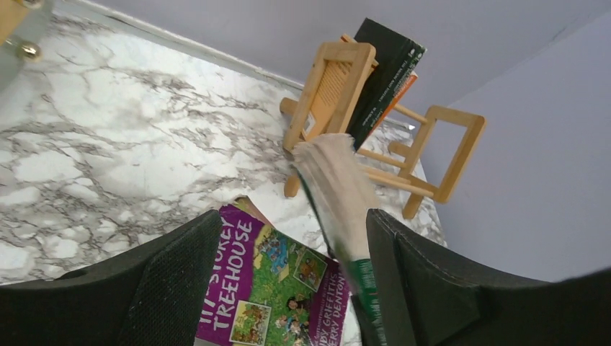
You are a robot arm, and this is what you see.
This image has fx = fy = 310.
The purple book lies ahead of the gripper tips, along the gripper axis, by 0.042 metres.
